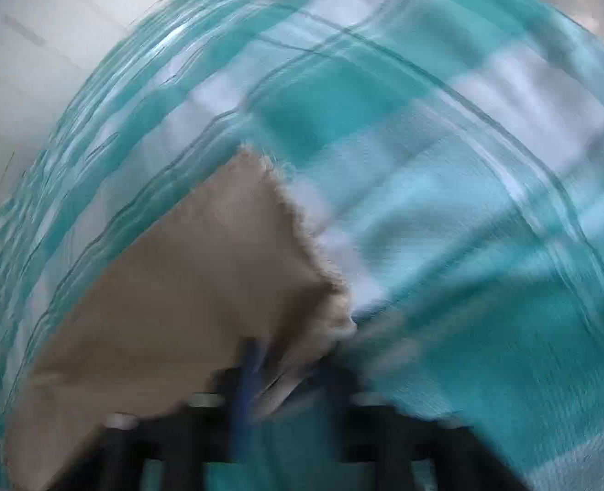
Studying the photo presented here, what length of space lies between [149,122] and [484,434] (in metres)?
0.44

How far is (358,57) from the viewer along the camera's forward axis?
19.6cm

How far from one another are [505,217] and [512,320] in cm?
5.4

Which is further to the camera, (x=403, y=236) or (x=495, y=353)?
(x=403, y=236)

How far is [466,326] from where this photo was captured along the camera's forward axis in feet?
0.38

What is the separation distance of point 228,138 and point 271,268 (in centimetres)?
14.0

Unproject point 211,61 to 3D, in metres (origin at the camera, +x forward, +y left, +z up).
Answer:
(0.300, 0.113, 0.246)

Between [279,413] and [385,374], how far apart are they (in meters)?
0.06

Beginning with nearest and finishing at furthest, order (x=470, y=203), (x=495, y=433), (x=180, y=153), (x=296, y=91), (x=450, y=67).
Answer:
(x=495, y=433)
(x=470, y=203)
(x=450, y=67)
(x=296, y=91)
(x=180, y=153)

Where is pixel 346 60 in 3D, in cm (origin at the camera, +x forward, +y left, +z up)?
(20.0, -3.9, 15.8)

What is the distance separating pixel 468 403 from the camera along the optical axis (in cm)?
9.9

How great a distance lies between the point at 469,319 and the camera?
4.54 inches

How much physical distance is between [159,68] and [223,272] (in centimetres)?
45.0

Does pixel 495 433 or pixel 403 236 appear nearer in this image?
pixel 495 433

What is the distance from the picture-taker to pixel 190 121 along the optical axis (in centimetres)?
26.2

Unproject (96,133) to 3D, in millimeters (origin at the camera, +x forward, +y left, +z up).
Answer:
(413, 392, 233)

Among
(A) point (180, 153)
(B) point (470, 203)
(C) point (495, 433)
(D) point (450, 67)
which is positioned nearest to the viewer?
(C) point (495, 433)

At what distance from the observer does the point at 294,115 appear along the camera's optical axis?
203 millimetres

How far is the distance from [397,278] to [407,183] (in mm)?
55

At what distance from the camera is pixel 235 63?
0.27 m

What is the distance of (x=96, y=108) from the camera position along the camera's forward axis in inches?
20.05

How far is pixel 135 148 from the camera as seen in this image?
29.6 centimetres

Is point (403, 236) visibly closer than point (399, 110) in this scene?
Yes
